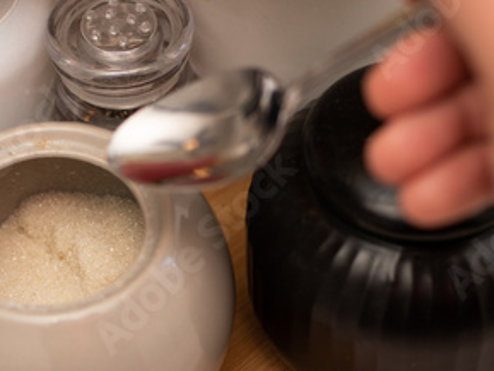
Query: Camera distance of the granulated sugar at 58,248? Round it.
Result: Depth: 49 cm.
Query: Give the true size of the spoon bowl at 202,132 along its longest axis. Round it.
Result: 5 cm, roughly.
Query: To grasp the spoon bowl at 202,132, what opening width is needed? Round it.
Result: About 3 cm.
